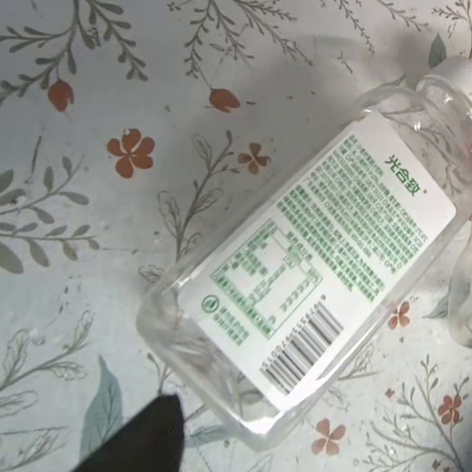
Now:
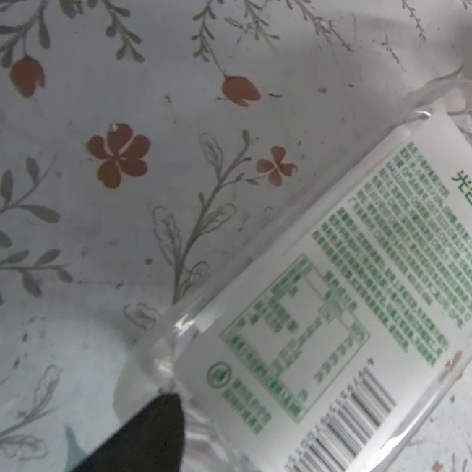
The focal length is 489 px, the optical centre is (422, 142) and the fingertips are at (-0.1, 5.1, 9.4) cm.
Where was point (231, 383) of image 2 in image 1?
[219, 309]
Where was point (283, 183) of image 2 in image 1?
[259, 171]
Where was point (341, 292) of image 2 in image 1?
[300, 246]
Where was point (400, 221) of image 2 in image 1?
[344, 194]
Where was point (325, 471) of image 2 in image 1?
[290, 374]
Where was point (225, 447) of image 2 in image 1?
[216, 359]
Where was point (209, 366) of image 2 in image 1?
[202, 298]
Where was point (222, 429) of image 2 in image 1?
[213, 342]
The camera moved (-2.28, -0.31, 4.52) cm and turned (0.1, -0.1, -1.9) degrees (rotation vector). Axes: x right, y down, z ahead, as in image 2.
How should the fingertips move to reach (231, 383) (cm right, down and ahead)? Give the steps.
Same point in image 1: (219, 309)
Lens distortion: small
Corrected for the turn = (219, 309) rotated by (-0.1, 0.1, 1.9) degrees = (214, 303)
Parallax in y = 303 − 383 = -80 px
Pixels from centre = 303 − 142 = 161 px
Depth = (focal length × move down − pixels from centre × move ahead) / parallax = (489 × (-0.31) − 161 × 4.52) / (-80) = (-151.59 − 727.72) / (-80) = -879.31 / (-80) = 11.0 cm
Right of the camera ≈ -4.3 cm
Down from the camera ≈ 5.1 cm
Offset = (right, down, depth) − fingertips = (-4.3, 5.1, 11.0) − (-0.1, 5.1, 9.4) = (-4.2, 0.0, 1.6) cm
If I closed now, would that point be between the fingertips? maybe
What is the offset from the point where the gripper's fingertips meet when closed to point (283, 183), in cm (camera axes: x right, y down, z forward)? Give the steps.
Same point in image 1: (259, 171)
Lens distortion: small
Corrected for the turn = (259, 171) rotated by (-0.1, 0.1, 1.9) degrees = (259, 166)
Parallax in x = 259 − 283 = -24 px
Pixels from centre = 259 − 422 = -163 px
Depth = (focal length × move right − pixels from centre × move ahead) / parallax = (489 × (-2.28) − (-163) × 4.52) / (-24) = (-1114.92 − (-736.76)) / (-24) = -378.16 / (-24) = 15.8 cm
Right of the camera = (x − centre x) × depth / focal length = (283 − 422) × 15.8 / 489 = -4.5 cm
Down from the camera = (y − centre y) × depth / focal length = (183 − 142) × 15.8 / 489 = 1.3 cm
Offset = (right, down, depth) − fingertips = (-4.5, 1.3, 15.8) − (-0.1, 5.1, 9.4) = (-4.4, -3.8, 6.4) cm
If I closed now, would that point be between the fingertips? no
